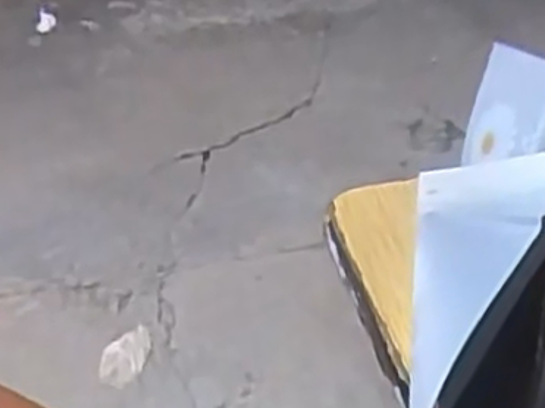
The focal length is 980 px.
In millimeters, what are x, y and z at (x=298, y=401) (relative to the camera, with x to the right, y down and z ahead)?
(27, 199, 984)

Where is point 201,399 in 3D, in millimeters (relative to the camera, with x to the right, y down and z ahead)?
(-70, 198, 995)

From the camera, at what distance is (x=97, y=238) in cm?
113.3

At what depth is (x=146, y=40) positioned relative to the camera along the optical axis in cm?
140.8

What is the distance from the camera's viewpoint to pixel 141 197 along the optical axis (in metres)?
1.192

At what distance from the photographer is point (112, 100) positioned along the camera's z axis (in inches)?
50.93

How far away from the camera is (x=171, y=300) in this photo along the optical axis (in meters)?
1.087

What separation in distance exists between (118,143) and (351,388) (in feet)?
1.516

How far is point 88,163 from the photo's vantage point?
124.4cm

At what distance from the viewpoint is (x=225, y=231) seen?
116.1cm

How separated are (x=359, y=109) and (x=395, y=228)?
0.846 m

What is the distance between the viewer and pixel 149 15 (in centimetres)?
147.7

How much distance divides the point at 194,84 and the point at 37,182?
0.248 meters

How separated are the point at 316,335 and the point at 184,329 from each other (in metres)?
0.139

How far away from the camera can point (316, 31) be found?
1424 millimetres

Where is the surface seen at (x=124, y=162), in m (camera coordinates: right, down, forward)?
(-0.179, -0.050, 1.243)

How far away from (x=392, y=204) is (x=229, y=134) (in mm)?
789

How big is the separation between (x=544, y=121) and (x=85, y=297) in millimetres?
627
